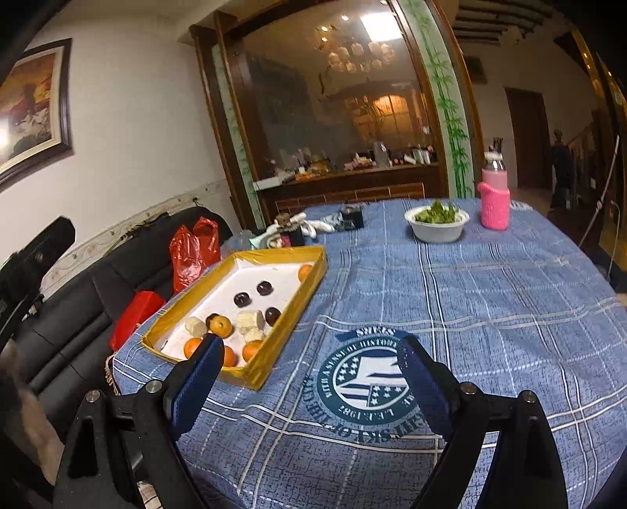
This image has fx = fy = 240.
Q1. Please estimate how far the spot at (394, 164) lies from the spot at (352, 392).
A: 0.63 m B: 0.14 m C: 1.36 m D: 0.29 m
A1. C

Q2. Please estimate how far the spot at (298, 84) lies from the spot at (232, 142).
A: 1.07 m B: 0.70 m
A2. B

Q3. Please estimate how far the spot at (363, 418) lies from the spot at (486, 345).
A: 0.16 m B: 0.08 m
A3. A

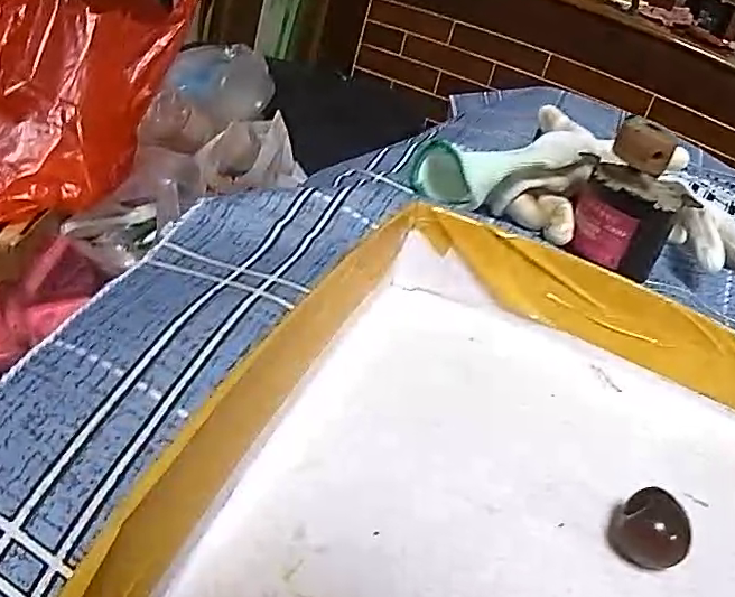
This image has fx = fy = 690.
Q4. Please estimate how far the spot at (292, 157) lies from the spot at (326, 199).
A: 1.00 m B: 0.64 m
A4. B

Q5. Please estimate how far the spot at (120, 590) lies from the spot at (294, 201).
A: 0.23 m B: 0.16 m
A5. A

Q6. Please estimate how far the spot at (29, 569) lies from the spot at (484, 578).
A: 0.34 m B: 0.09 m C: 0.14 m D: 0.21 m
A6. C

